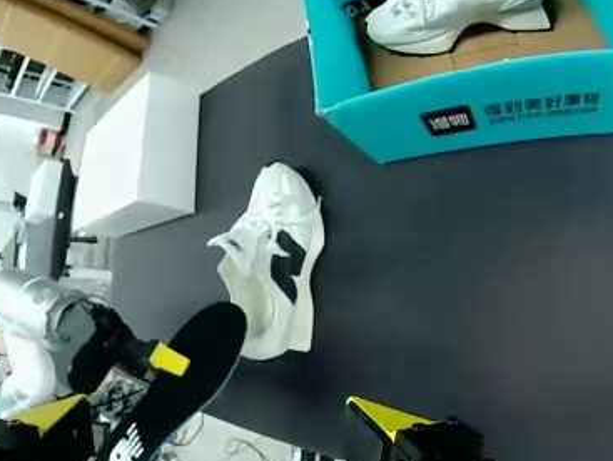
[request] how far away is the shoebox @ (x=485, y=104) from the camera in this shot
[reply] 311 millimetres
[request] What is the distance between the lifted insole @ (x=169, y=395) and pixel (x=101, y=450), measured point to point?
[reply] 104 millimetres
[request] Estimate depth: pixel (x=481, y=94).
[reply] 296 millimetres
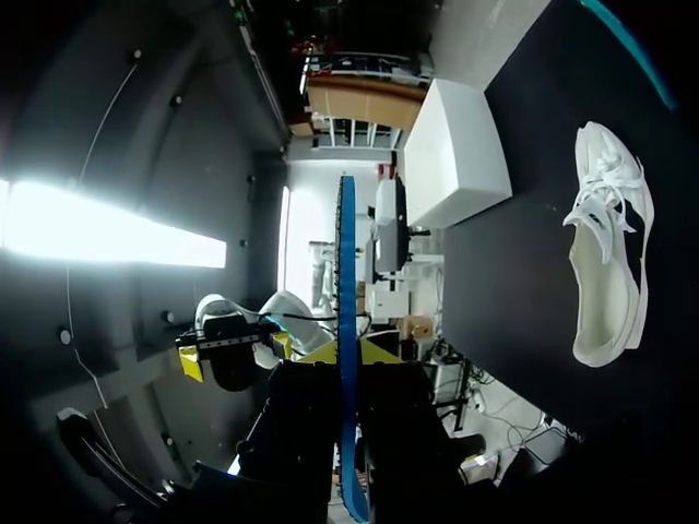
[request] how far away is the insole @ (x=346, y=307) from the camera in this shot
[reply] 83 millimetres
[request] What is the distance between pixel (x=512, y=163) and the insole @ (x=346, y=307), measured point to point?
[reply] 495 millimetres
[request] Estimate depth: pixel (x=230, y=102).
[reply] 2818 millimetres
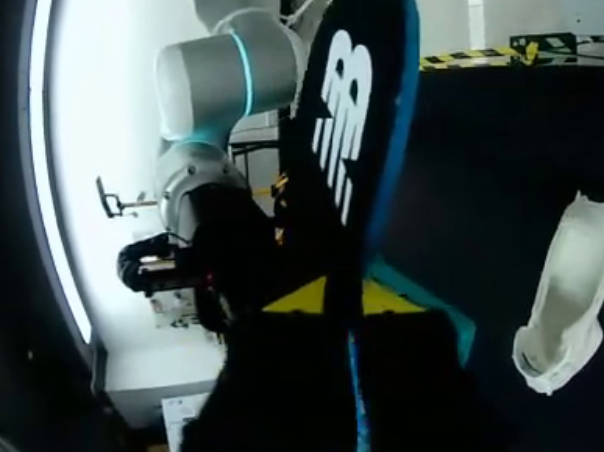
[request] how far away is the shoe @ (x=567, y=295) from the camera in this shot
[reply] 268 millimetres
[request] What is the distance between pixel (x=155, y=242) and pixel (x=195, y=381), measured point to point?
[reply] 1692 millimetres
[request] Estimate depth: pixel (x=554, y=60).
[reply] 769 millimetres
